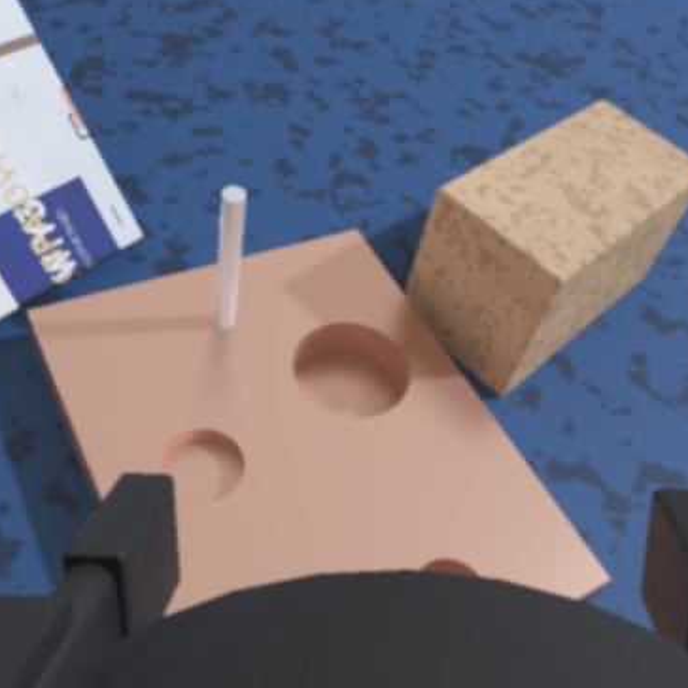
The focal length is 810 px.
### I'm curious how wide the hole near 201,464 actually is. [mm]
23

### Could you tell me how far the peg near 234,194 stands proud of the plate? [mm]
53

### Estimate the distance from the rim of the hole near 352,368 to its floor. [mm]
14

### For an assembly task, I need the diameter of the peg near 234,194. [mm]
6

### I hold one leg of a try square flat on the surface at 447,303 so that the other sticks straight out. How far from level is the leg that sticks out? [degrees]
0

